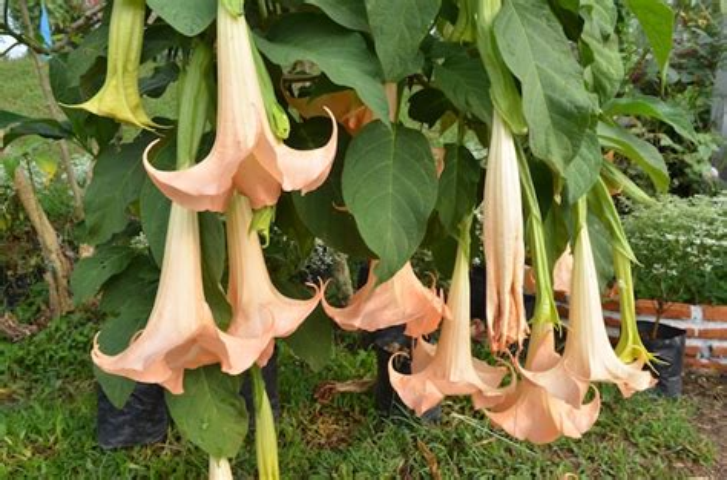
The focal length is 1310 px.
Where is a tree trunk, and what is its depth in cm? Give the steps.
Position in the image: (46, 247)
Opposite edges: (19, 166), (66, 310)
Span in the image = sqrt((66 - 19)**2 + (310 - 166)**2) = 151 px
Real span ~ 34.9 cm
Depth = focal length * real span / span in the image = 1310 * 34.9 / 151 = 302.8 cm
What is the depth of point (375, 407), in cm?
265.4
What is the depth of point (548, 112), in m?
1.492
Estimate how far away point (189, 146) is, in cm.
149.5
